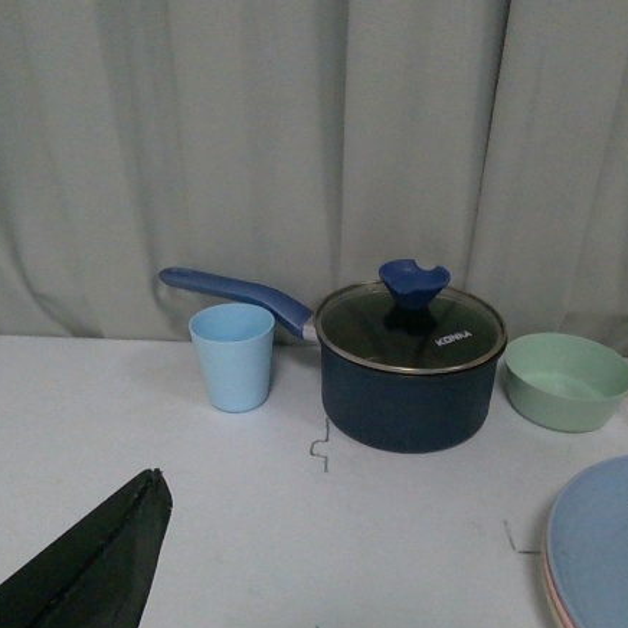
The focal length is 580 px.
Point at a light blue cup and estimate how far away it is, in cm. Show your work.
Pixel: (228, 382)
Edges: (231, 303), (231, 411)
Size in pixels = 411 − 303 = 108 px
Real size ≈ 10.4 cm
Depth = focal length × real size / size in pixels = 580 × 10.4 / 108 = 55.9 cm
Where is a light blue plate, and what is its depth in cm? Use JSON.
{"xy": [579, 529], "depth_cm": 40.8}
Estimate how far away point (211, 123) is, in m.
0.497
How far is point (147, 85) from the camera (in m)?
0.495
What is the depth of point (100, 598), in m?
0.078
